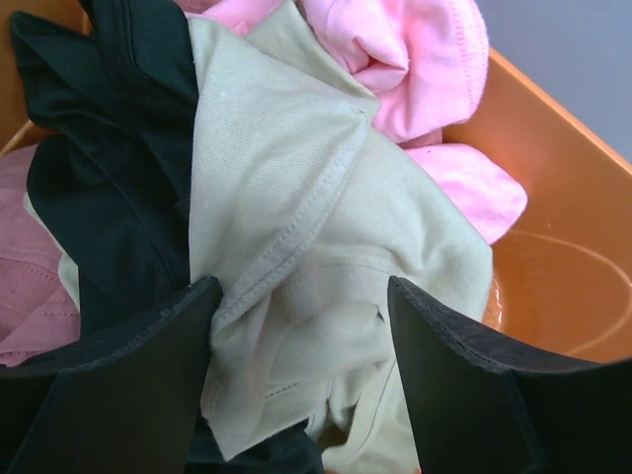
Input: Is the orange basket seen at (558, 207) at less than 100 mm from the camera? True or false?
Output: false
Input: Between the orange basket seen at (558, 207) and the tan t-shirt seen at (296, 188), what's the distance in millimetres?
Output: 173 mm
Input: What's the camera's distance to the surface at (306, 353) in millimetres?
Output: 167 mm
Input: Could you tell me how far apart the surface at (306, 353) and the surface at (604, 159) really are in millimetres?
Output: 164 mm
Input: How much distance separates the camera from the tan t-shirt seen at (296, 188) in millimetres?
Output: 132 mm
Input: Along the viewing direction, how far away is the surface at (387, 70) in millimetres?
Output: 164 mm
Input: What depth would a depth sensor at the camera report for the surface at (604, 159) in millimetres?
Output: 178 mm
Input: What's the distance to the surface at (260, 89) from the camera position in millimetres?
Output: 140 mm
